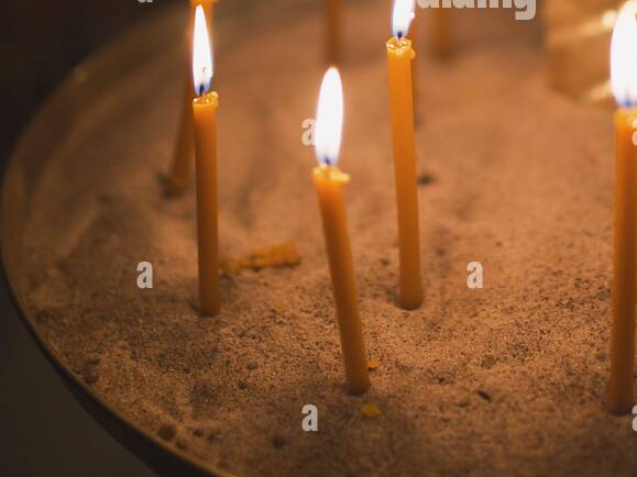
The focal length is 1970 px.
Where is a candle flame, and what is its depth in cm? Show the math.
Pixel: (626, 57)
Endpoints: (624, 107), (629, 1)
Apparent size = √((629 − 624)² + (107 − 1)²) = 106 px
True size ≈ 3.0 cm
Depth = focal length × true size / apparent size = 1970 × 3.0 / 106 = 55.8 cm
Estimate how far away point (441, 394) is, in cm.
59.7
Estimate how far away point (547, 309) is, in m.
0.63
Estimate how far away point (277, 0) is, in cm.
89.5
